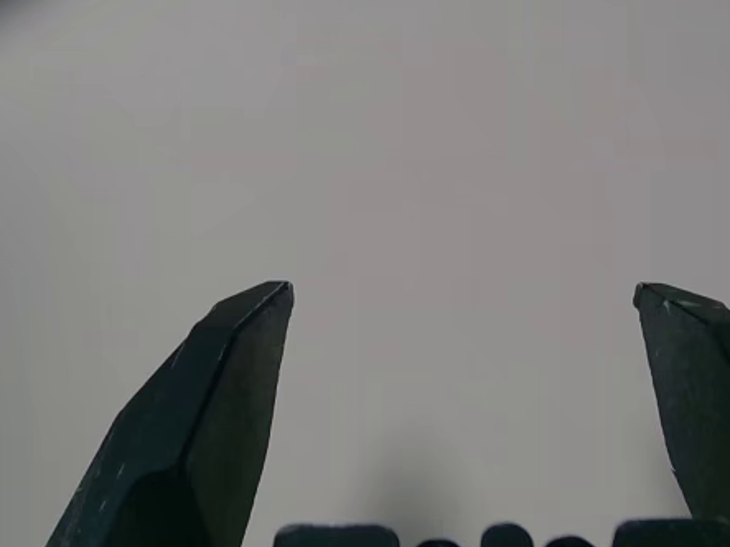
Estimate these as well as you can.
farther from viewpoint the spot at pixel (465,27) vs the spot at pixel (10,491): the spot at pixel (465,27)
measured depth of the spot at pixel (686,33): 11.5 inches
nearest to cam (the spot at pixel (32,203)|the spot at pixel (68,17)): the spot at pixel (32,203)
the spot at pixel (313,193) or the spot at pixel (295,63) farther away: the spot at pixel (295,63)
